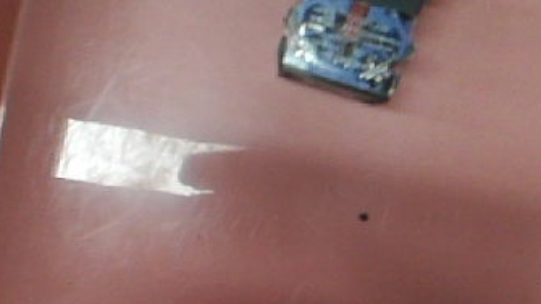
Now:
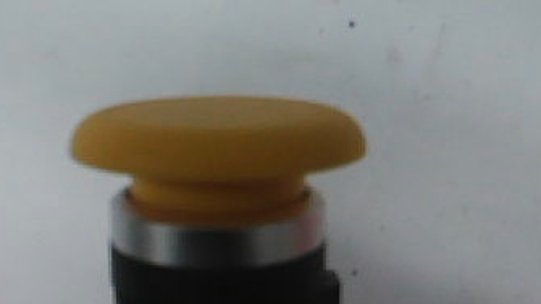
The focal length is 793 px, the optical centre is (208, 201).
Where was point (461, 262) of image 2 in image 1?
out of view
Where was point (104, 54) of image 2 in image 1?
out of view
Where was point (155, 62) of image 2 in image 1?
out of view
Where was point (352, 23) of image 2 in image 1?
out of view
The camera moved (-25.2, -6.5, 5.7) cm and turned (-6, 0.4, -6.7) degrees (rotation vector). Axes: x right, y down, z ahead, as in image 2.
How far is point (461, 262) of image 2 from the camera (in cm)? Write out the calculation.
In image 1: out of view, so can't triangulate
Estimated depth ~ 20.6 cm
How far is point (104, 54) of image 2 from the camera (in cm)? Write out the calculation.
In image 1: out of view, so can't triangulate
Estimated depth ~ 20.3 cm
